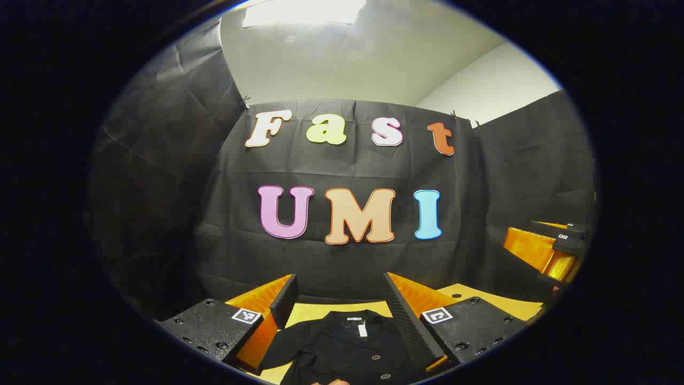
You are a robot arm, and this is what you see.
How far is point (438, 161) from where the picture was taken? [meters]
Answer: Around 0.852 m.
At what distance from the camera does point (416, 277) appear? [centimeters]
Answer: Around 70.6 cm.
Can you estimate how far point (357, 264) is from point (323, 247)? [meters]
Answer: Around 0.184 m.
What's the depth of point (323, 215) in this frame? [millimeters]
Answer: Around 780 mm.
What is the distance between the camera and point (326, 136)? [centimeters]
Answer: Around 89.3 cm.
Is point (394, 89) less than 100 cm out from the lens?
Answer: Nope.
